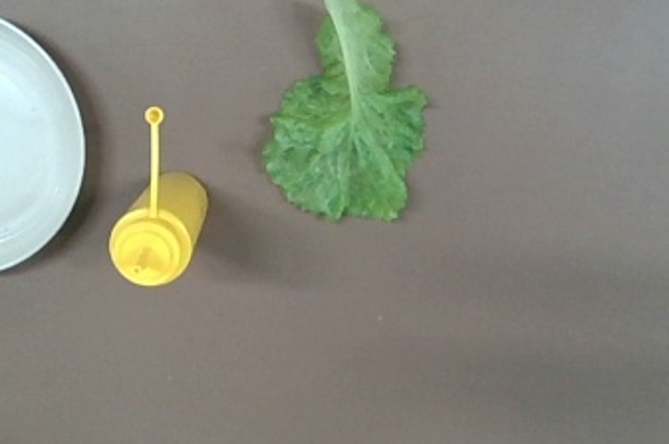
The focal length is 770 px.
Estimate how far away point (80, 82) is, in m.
0.57
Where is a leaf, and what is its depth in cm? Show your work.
Location: (348, 131)
Edges: (318, 213), (387, 36)
Apparent size = sqrt((387 - 318)**2 + (213 - 36)**2) = 190 px
Physical size ~ 13.9 cm
Depth = focal length * physical size / apparent size = 770 * 13.9 / 190 = 56.3 cm
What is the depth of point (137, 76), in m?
0.57
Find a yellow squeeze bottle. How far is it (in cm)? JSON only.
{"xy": [155, 236], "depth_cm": 43.7}
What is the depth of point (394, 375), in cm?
61.2
